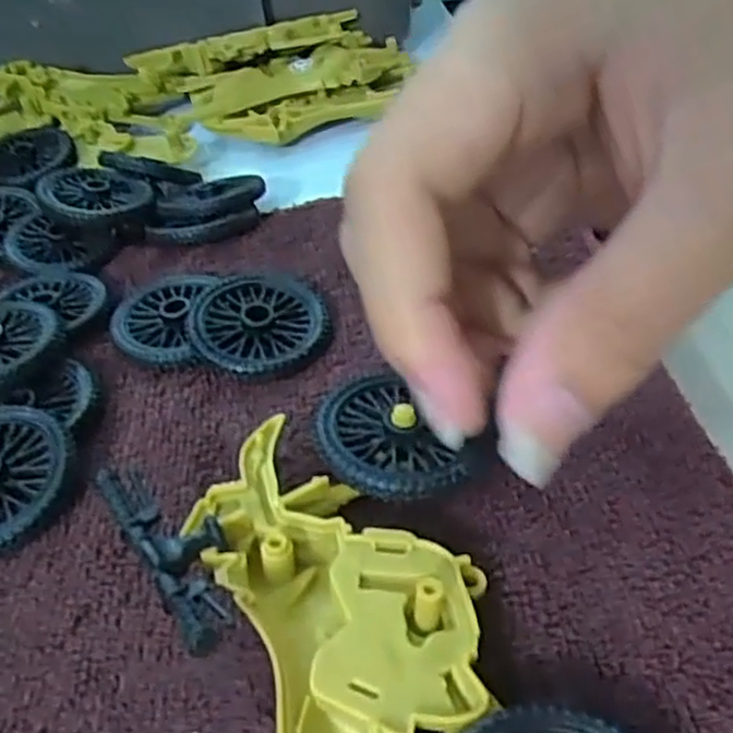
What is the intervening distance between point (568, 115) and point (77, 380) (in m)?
0.142

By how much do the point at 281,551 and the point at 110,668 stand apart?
0.126 feet

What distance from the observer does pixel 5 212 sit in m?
0.279

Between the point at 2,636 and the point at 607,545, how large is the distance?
120 mm

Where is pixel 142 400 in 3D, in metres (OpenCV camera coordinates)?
(-0.059, 0.009, 0.203)

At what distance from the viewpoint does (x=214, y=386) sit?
0.205 metres

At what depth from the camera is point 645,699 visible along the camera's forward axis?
0.127m

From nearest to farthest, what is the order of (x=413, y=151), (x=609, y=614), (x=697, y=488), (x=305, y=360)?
1. (x=413, y=151)
2. (x=609, y=614)
3. (x=697, y=488)
4. (x=305, y=360)

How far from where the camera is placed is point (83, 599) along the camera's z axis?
0.156 meters

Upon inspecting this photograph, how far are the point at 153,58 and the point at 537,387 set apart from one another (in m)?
0.301

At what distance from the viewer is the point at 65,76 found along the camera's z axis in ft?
1.215

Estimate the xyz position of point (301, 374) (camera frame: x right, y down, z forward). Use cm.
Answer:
(-1.7, 0.2, 20.4)

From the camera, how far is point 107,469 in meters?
0.183

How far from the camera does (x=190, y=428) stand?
19.3 centimetres

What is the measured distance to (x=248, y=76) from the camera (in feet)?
1.114

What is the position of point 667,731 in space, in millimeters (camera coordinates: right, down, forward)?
(48, 58, 123)

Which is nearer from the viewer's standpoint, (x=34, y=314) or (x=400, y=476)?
(x=400, y=476)

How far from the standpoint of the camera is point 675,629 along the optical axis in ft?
0.447

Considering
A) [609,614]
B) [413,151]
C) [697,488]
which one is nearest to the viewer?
[413,151]

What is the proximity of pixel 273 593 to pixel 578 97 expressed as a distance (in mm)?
103

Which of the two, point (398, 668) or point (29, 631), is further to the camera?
point (29, 631)

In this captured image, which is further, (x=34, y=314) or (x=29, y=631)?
(x=34, y=314)

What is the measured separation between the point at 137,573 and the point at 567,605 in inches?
3.39
